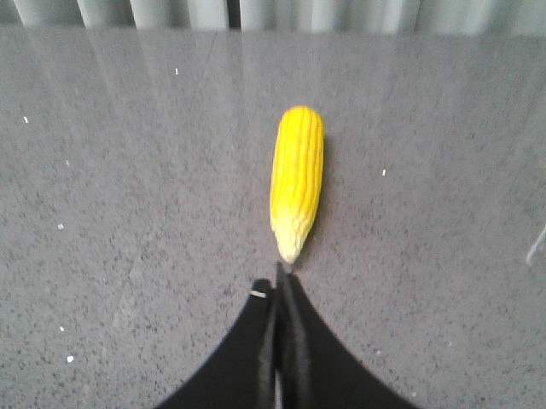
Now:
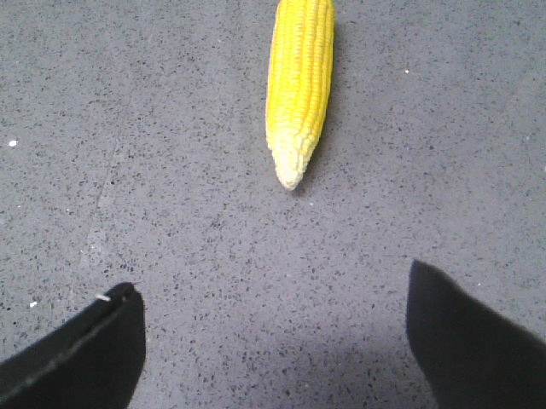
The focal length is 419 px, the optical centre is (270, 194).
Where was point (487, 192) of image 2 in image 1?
[453, 268]
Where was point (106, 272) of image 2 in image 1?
[134, 332]
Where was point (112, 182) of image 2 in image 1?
[141, 258]
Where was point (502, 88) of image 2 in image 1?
[461, 186]
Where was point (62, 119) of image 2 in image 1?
[103, 208]
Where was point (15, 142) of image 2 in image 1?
[63, 225]
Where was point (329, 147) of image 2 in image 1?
[322, 231]
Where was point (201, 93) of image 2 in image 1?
[217, 187]
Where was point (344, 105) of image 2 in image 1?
[333, 197]
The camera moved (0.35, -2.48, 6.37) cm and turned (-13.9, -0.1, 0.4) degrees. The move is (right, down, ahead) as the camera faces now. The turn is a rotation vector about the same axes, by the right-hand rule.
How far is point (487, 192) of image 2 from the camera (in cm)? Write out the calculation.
Same point in image 1: (453, 268)
Lens distortion: small
Without the rotation = (453, 268) rotated by (13.9, 0.1, -0.4) degrees = (452, 164)
Parallax in x = 452 − 487 = -35 px
Pixels from centre = 452 − 270 = 182 px
Depth = (focal length × move right − pixels from centre × move ahead) / parallax = (419 × 0.35 − 182 × 6.37) / (-35) = (146.65 − 1159.34) / (-35) = -1012.69 / (-35) = 28.9 cm
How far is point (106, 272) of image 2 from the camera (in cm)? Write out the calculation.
Same point in image 1: (134, 332)
Lens distortion: small
Without the rotation = (134, 332) rotated by (13.9, 0.1, -0.4) degrees = (142, 227)
Parallax in y = 227 − 272 = -45 px
Pixels from centre = 227 − 194 = 33 px
Depth = (focal length × move down − pixels from centre × move ahead) / parallax = (419 × (-2.48) − 33 × 6.37) / (-45) = (-1039.12 − 210.21) / (-45) = -1249.33 / (-45) = 27.8 cm
